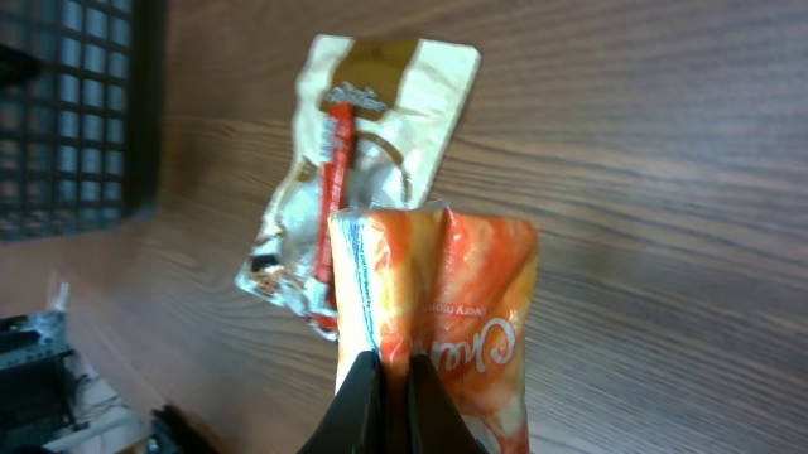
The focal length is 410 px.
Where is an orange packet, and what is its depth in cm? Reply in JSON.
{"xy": [436, 266], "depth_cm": 9.8}
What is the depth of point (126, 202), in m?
0.491
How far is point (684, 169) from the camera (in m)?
0.196
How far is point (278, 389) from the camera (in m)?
0.387
